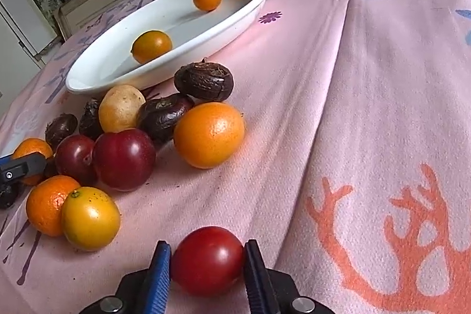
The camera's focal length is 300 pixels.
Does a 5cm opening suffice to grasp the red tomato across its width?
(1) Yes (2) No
1

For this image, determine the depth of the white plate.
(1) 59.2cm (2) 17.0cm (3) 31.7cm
3

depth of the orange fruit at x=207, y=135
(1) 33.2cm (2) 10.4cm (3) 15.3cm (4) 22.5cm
3

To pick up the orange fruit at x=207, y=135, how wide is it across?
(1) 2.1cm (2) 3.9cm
2

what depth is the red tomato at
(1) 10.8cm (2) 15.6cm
1

